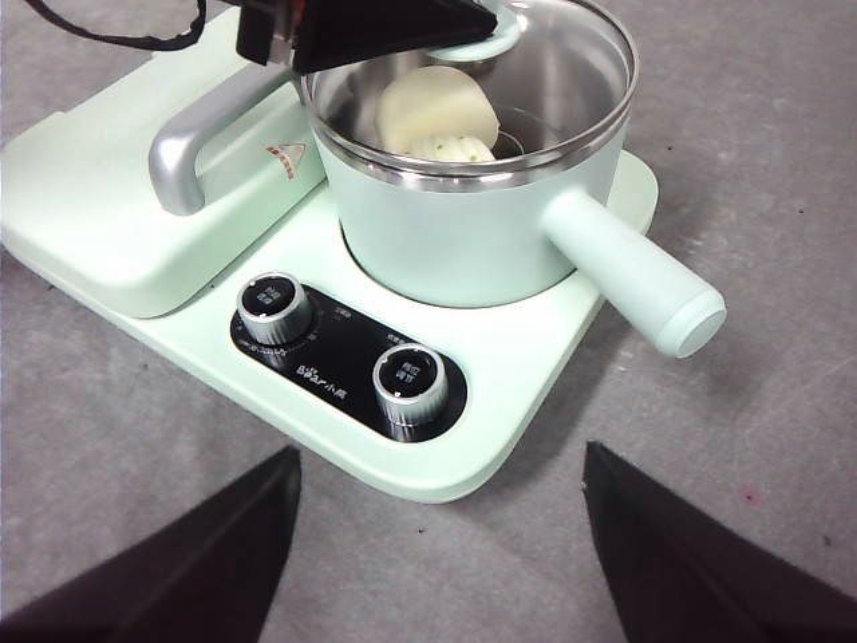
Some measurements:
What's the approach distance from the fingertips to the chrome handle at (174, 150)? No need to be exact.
8 inches
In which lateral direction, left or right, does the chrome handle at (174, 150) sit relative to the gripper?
Left
